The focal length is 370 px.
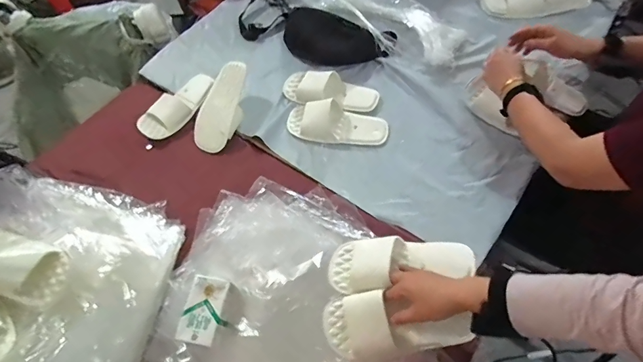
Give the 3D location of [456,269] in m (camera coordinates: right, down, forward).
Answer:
(0.213, 0.139, 0.591)

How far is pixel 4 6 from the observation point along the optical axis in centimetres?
105.4

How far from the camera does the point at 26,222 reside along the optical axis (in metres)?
0.725

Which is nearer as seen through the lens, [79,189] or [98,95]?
[79,189]

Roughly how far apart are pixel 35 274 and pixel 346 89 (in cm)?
70.9

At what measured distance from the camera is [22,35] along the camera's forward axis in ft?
3.601

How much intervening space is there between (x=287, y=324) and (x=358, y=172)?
0.332 m

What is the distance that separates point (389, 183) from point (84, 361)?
0.614 meters

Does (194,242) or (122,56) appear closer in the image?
(194,242)

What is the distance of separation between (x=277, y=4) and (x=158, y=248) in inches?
28.64

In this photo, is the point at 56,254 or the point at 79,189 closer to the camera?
the point at 56,254

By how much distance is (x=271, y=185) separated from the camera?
73.4cm

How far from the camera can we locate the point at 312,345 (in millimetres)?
608

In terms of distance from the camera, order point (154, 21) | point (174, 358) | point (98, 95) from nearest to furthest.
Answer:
point (174, 358) < point (154, 21) < point (98, 95)

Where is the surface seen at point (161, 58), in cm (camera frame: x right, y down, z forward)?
(-42.0, -32.0, 98.0)

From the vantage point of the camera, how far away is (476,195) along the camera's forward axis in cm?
76.2

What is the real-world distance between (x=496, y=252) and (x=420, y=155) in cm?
32.1

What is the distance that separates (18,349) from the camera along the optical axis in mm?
585

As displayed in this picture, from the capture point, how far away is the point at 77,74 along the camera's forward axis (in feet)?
3.805

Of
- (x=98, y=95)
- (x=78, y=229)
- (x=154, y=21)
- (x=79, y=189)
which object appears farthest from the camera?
(x=98, y=95)

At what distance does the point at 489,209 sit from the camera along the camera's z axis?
76.3 centimetres

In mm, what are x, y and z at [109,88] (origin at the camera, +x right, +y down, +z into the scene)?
(-669, -293, 1182)

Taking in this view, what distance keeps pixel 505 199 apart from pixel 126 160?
81.4 cm
